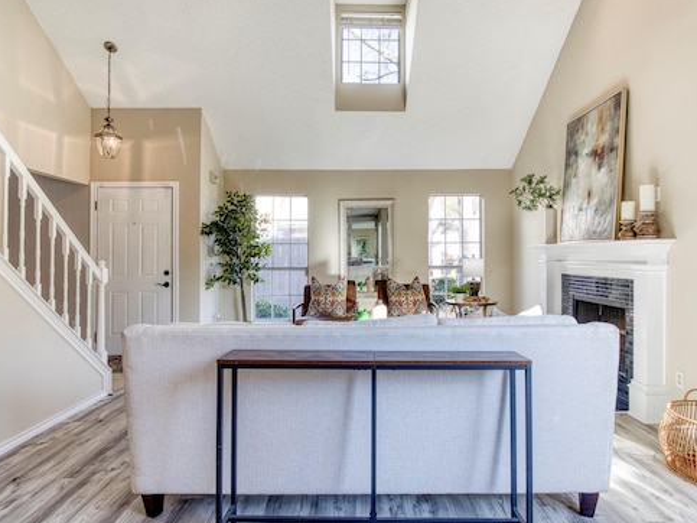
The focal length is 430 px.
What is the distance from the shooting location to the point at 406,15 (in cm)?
529

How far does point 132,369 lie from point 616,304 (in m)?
3.66

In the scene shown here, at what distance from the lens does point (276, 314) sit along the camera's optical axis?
6495mm

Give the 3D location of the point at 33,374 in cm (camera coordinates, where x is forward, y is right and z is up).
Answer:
(291, -209, -75)

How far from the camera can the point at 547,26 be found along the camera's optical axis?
4485mm

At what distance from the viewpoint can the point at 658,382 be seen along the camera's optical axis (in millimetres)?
3166

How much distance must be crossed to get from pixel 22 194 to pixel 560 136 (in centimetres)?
502

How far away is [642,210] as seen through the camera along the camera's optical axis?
10.5 feet

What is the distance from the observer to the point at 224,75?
194 inches

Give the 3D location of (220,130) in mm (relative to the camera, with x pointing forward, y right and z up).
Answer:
(5633, -1692, 1725)

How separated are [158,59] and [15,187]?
2.03 metres

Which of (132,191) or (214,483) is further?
(132,191)

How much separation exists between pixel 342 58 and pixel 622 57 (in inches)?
127

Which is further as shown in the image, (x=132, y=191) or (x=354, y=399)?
(x=132, y=191)

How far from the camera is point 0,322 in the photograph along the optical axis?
2.67 metres

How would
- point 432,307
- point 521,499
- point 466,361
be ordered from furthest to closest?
point 432,307, point 521,499, point 466,361

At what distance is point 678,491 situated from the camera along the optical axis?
2.25 m

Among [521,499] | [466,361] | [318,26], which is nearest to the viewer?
[466,361]

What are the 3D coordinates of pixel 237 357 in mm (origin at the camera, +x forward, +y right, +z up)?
(1770, -451, -388)

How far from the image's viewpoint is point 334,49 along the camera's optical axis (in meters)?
5.15

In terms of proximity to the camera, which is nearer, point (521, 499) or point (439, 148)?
point (521, 499)

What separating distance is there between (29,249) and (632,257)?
613cm

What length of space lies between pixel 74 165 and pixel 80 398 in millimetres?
2870
